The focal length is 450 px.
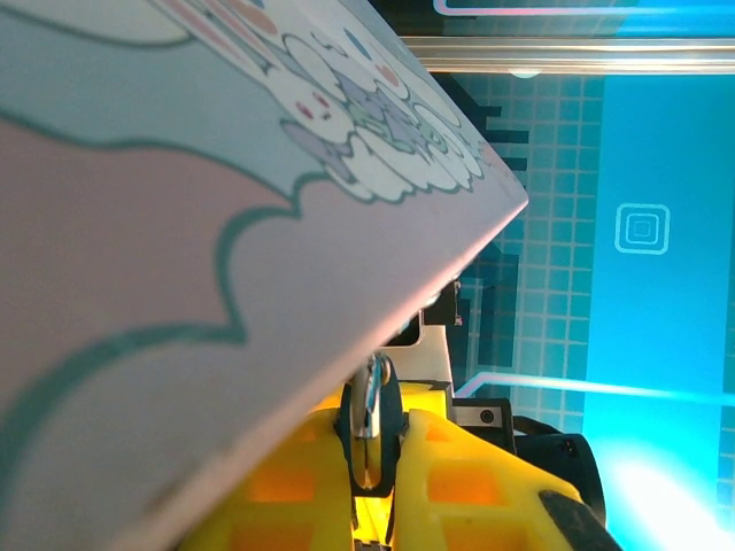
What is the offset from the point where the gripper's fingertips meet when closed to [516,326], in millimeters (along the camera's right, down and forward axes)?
(229, 46, 599)

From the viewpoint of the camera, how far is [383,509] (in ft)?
0.432

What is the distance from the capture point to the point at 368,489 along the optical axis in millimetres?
80

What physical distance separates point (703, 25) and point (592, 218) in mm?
292

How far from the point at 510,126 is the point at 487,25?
0.150 metres

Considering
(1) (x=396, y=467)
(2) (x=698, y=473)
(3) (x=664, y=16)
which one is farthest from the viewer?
(2) (x=698, y=473)

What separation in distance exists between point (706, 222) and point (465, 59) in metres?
0.438

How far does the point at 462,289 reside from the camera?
706 mm

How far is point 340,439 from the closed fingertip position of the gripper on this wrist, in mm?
17

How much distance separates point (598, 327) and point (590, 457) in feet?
1.608

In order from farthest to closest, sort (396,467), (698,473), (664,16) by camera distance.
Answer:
(698,473), (664,16), (396,467)

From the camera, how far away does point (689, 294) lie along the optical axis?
65.7 centimetres

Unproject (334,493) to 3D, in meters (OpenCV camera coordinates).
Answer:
(-0.005, 0.030, 0.061)

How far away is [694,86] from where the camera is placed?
2.189ft

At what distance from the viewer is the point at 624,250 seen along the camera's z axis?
673 millimetres

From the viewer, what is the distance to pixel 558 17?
0.619m

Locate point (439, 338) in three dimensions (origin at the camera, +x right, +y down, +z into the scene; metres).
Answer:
(0.034, 0.030, 0.215)

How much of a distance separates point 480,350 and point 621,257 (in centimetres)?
25.5

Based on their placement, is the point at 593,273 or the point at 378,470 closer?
the point at 378,470

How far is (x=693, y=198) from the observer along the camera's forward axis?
0.662m

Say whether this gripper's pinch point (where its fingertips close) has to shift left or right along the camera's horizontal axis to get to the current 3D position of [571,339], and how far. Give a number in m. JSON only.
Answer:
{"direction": "right", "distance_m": 0.310}

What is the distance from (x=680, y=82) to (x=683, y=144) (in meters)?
0.095

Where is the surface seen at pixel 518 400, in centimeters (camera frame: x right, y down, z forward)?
(23.3, 19.3, 68.7)

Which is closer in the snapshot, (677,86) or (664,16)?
(664,16)

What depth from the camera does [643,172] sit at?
0.673 metres

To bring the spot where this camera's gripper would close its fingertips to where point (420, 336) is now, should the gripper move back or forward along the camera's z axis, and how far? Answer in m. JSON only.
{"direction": "forward", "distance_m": 0.121}
